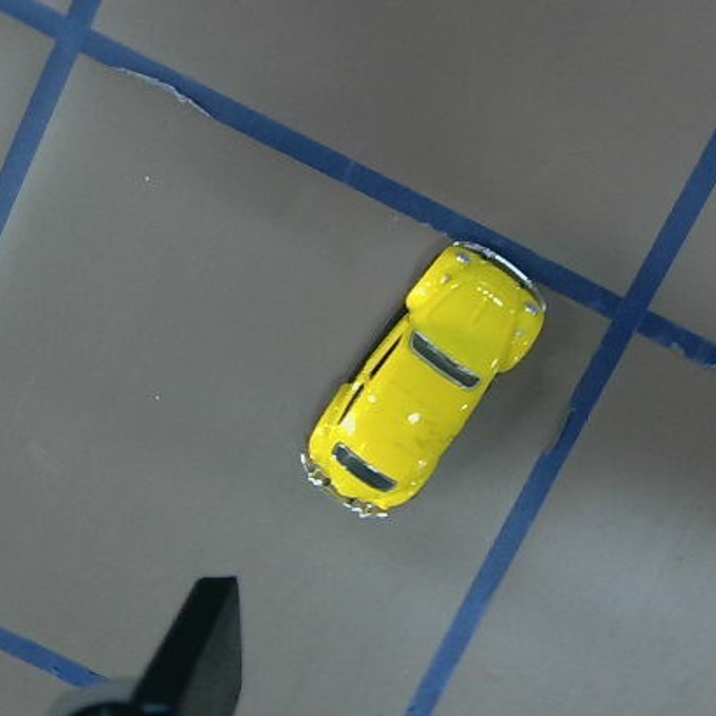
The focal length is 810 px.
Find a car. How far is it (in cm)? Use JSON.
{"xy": [470, 321], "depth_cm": 26.5}
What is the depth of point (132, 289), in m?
0.289
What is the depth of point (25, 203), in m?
0.287
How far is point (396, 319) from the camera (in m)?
0.286
